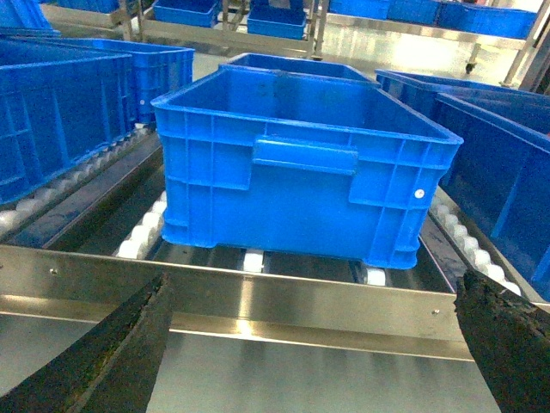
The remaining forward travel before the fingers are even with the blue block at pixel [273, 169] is 10.1in.
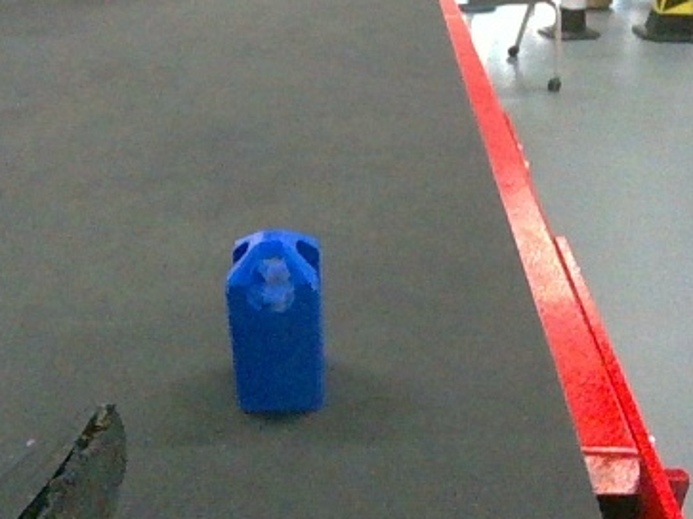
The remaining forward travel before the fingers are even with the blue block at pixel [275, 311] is 9.1in.
